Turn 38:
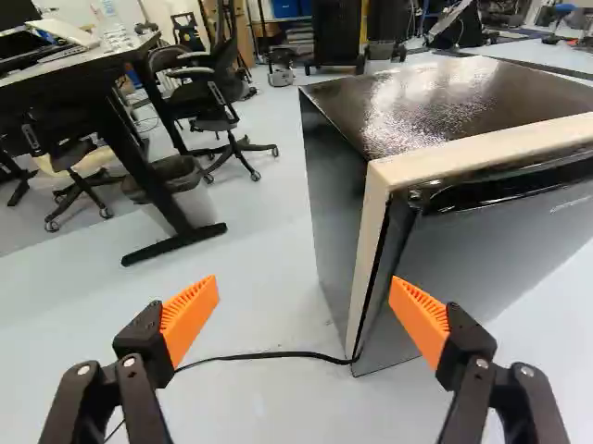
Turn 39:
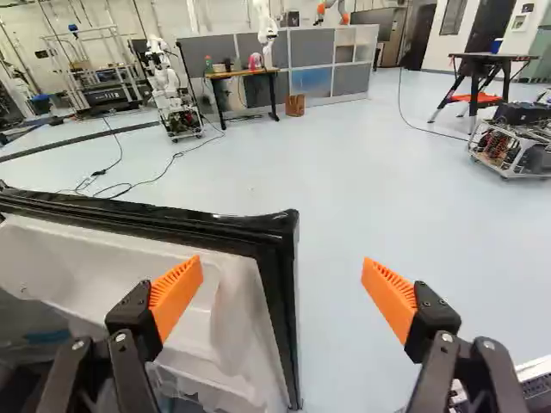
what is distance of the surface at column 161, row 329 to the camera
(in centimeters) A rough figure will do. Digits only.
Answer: 12
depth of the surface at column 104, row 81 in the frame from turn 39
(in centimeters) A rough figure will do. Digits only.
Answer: 491
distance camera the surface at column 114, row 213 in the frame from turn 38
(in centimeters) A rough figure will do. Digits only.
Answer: 154
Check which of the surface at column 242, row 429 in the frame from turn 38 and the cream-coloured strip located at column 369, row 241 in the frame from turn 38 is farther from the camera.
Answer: surface at column 242, row 429 in the frame from turn 38
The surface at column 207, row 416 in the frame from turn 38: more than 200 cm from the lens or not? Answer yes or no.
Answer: No
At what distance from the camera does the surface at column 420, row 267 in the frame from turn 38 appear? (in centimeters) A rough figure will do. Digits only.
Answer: 28
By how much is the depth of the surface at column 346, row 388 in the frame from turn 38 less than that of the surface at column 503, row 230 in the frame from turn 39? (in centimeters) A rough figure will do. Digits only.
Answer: 48
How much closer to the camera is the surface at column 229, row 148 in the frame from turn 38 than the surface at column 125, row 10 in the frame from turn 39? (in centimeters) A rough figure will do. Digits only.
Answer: 333
